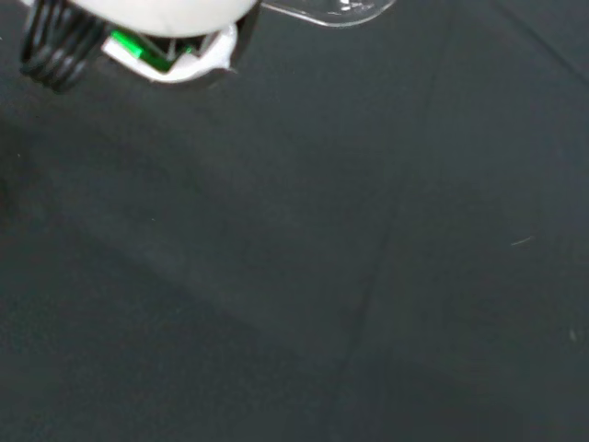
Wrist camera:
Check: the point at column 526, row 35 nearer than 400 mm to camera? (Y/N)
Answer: N.
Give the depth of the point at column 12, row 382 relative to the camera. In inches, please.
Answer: It's 10.5 in away.
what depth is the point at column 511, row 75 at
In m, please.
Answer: Approximately 0.529 m.
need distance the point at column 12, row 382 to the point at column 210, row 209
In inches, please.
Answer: About 5.4 in, straight-line.
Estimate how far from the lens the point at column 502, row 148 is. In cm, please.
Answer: That's 49.1 cm.
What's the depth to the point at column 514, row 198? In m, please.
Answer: 0.481 m from the camera.
